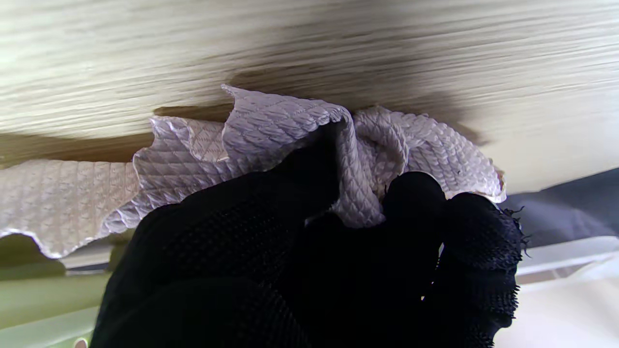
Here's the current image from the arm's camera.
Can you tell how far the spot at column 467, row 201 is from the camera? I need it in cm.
9.1 centimetres.
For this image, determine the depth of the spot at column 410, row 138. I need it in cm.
10.8 centimetres.
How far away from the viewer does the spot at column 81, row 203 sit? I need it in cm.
10.1 centimetres.
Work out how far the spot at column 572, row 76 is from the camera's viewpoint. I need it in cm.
9.5 centimetres.
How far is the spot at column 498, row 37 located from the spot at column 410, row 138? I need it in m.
0.045 metres.
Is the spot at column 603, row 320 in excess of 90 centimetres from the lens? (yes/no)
No.
